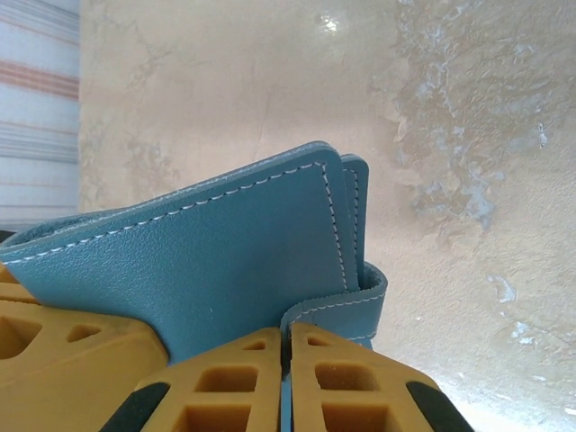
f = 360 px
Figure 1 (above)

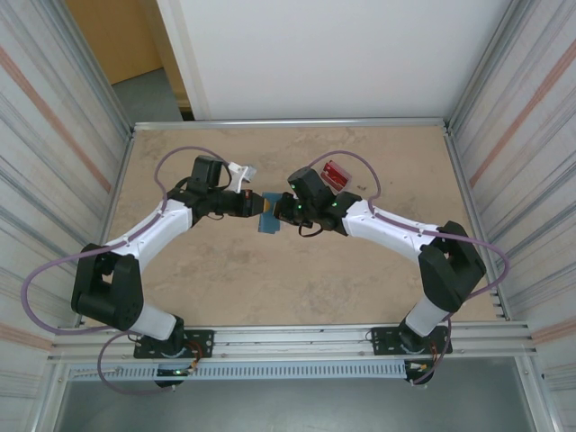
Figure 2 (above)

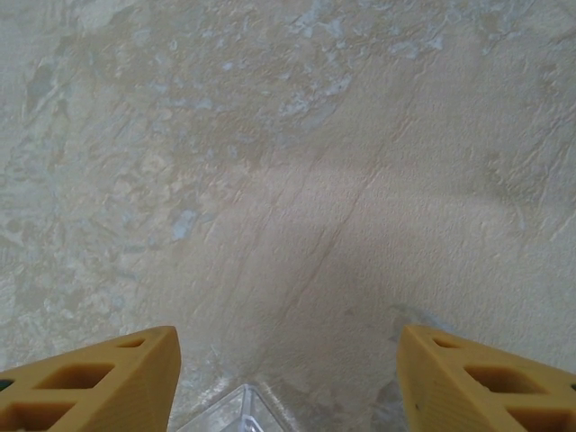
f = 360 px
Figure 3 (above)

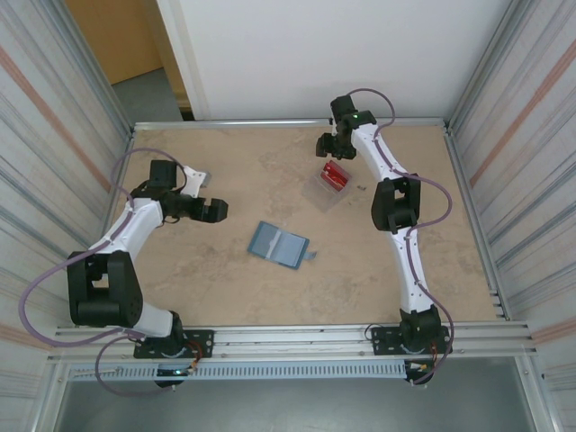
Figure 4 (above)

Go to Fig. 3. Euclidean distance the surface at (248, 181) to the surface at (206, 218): 2.5 cm
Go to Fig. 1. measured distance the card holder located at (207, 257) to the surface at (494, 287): 16.8 cm
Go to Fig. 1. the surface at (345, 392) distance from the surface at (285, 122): 23.2 cm
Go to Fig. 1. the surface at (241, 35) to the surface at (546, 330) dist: 29.5 cm
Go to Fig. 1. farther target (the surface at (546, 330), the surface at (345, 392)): The surface at (546, 330)
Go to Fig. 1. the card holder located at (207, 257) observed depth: 7.5 cm
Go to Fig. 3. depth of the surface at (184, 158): 15.4 cm
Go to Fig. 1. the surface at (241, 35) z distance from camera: 30.0 cm
